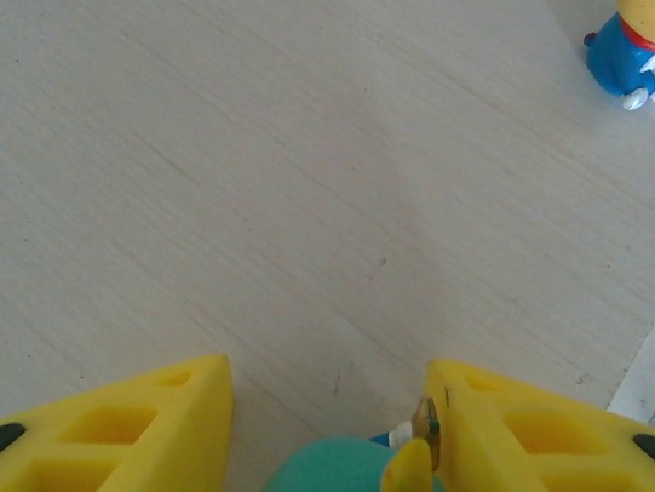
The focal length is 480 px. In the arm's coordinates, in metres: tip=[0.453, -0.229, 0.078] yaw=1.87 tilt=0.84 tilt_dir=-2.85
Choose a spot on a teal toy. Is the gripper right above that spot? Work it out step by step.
Teal toy: pixel (344, 482)
Going straight down, the gripper lands at: (330, 383)
Gap right in the image: about 0.001 m
Gap up in the image: about -0.013 m
Image right, in the arm's axes = (cos(yaw), sin(yaw)) = (cos(1.87), sin(1.87)) = (-0.295, 0.956)
Image up, in the arm's axes = (-sin(yaw), cos(yaw)) = (-0.956, -0.295)
Move = gap right * image right + gap up * image up = 0.001 * (-0.295, 0.956) + (-0.013) * (-0.956, -0.295) = (0.012, 0.005) m
Target = tip + move = (0.453, -0.229) + (0.012, 0.005) = (0.465, -0.224) m
Length of the move = sqrt(0.012^2 + 0.005^2) = 0.013 m
Lined up (within 0.02 m)? 0.013 < 0.02, so yes
